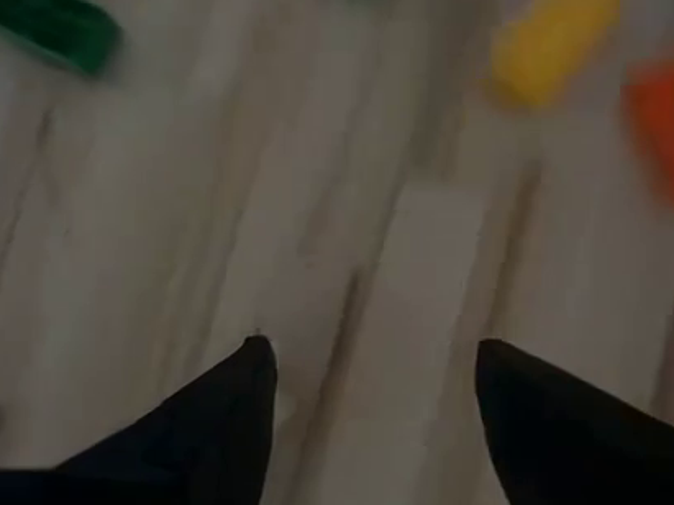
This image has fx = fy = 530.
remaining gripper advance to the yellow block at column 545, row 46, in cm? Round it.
16 centimeters along the approach axis.

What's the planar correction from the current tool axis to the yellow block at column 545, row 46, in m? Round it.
You'd move 0.08 meters right and 0.07 meters up.

